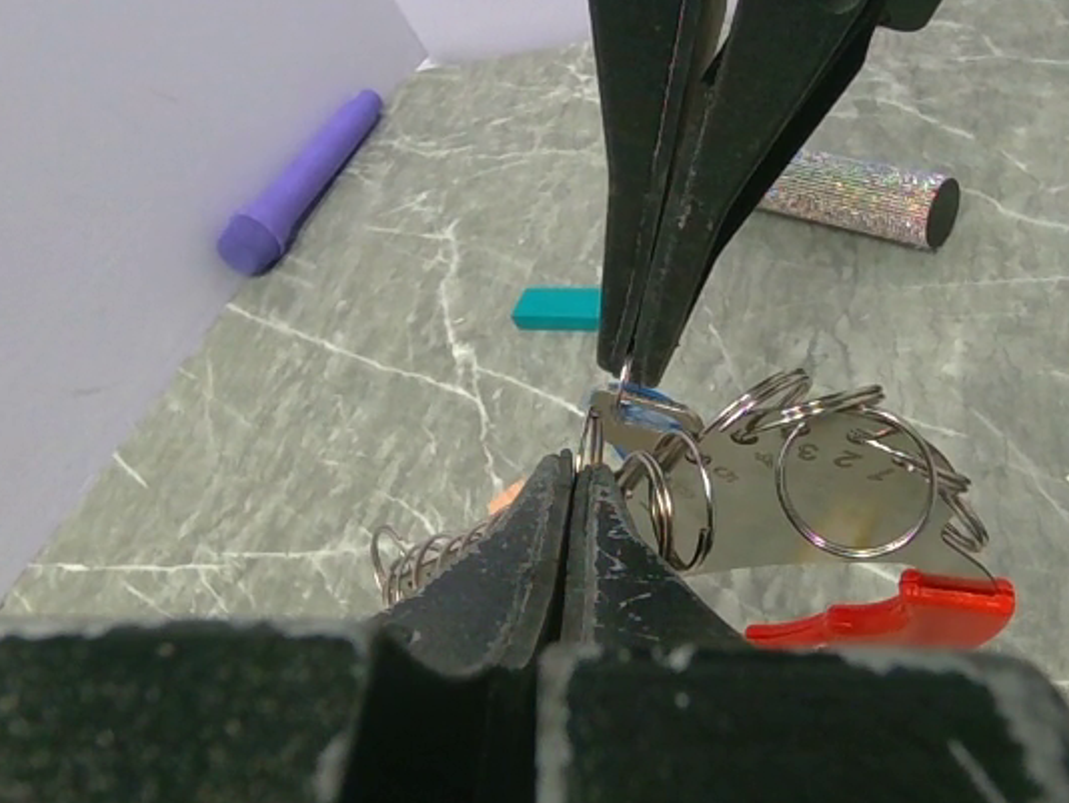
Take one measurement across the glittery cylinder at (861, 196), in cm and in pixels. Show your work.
Actual size ~ 3.8 cm
Opposite edges: (853, 230), (870, 163)
Size in the image = sqrt((870 - 853)**2 + (230 - 163)**2) = 69 px
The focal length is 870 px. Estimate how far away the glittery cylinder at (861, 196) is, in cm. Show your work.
Depth = focal length * actual size / size in the image = 870 * 3.8 / 69 = 47.9 cm
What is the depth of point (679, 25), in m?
0.12
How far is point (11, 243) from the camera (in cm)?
57.9
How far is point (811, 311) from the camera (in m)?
0.47
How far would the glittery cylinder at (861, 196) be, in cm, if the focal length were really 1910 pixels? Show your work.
Depth = focal length * actual size / size in the image = 1910 * 3.8 / 69 = 105.2 cm
